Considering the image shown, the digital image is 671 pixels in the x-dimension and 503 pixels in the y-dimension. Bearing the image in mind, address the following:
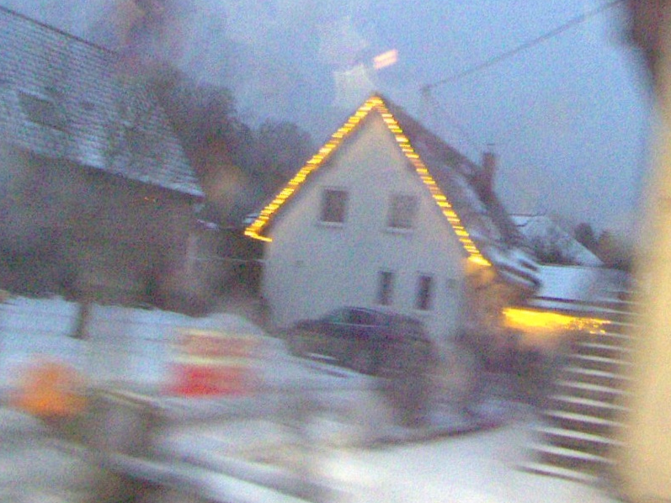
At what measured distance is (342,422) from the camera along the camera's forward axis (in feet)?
29.3

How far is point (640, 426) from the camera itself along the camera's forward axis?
7.67m

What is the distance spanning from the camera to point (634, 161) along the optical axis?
788cm

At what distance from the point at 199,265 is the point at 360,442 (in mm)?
27828

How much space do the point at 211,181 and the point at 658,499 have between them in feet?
35.3

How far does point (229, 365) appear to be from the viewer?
6.59 metres

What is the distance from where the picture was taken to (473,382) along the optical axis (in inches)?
489

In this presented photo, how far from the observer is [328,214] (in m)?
30.6

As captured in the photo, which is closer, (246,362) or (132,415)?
(132,415)

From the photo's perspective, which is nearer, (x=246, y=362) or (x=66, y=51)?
(x=66, y=51)

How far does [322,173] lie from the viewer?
30.7 metres

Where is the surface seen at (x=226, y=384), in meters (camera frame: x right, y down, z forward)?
(-0.84, 1.02, 6.61)

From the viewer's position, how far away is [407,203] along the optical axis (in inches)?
1145

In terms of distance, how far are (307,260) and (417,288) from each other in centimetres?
448

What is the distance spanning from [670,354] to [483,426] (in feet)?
15.9

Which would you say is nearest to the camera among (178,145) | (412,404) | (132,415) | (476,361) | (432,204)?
(178,145)

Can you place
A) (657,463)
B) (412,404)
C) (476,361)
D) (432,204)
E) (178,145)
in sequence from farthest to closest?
(432,204) → (476,361) → (412,404) → (657,463) → (178,145)

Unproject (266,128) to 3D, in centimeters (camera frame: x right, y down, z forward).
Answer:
(-114, -201, 1464)

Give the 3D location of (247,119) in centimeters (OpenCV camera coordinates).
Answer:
(-169, -248, 1689)

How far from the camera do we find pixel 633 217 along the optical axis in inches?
312

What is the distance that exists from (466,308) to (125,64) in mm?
24772

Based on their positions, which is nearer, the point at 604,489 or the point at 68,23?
the point at 68,23

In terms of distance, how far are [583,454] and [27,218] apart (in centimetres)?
2325
